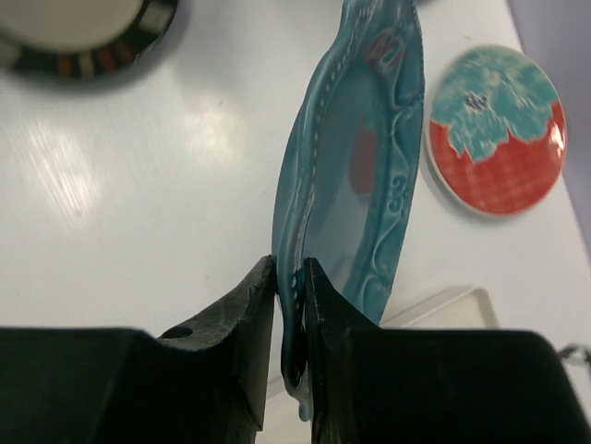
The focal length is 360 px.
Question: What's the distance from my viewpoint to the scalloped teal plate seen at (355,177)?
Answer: Approx. 189 millimetres.

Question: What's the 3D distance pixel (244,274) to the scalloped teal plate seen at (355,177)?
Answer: Approx. 236 millimetres.

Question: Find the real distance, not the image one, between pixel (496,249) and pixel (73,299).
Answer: Approx. 499 millimetres.

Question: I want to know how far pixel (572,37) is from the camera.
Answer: Approx. 442 millimetres.

